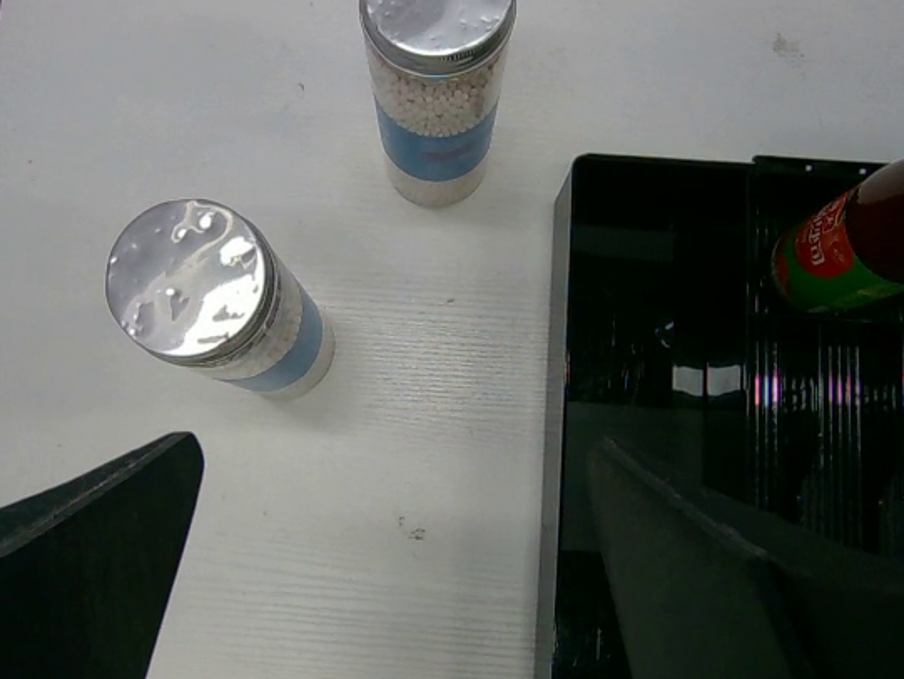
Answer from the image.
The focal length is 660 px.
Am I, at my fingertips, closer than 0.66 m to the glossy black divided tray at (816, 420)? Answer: Yep
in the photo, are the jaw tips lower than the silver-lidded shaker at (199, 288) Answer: Yep
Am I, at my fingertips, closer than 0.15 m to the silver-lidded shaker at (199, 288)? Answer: Yep
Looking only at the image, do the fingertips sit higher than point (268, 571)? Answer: Yep
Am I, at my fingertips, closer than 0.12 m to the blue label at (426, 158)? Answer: Nope
